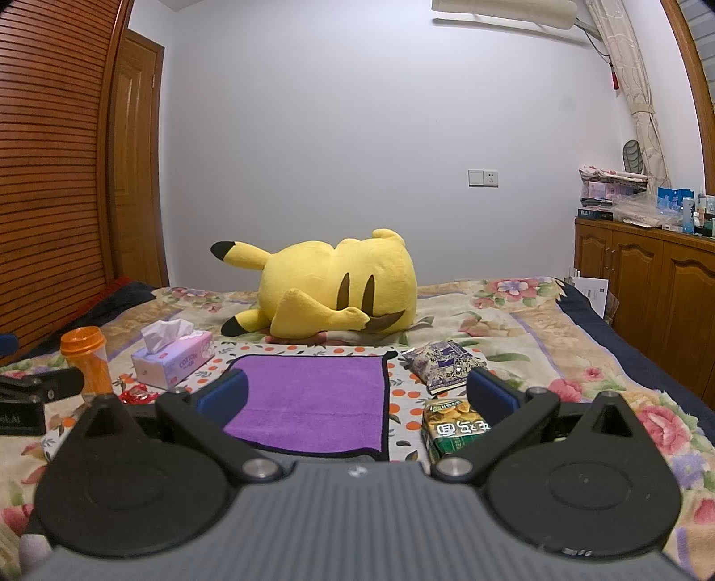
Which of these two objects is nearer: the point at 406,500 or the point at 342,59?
the point at 406,500

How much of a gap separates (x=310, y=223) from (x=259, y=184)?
388 mm

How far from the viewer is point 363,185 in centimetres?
174.1

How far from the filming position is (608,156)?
1494 millimetres

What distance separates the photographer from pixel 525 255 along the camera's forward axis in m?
1.735

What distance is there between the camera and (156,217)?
5.987ft

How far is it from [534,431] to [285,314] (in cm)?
66.3

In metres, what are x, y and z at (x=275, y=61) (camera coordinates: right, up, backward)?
(-0.505, 1.389, -1.587)

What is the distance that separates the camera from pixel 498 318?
0.839 metres

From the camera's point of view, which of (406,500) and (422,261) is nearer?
(406,500)

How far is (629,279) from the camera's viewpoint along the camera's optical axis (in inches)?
44.76

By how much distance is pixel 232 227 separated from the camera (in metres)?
1.871

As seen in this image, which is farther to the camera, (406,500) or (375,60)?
(375,60)

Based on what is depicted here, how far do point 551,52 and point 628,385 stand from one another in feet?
6.675

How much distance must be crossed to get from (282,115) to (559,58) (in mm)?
1768

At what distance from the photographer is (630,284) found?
3.716ft

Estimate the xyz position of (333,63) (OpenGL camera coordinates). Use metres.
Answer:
(-0.152, 1.323, -1.569)
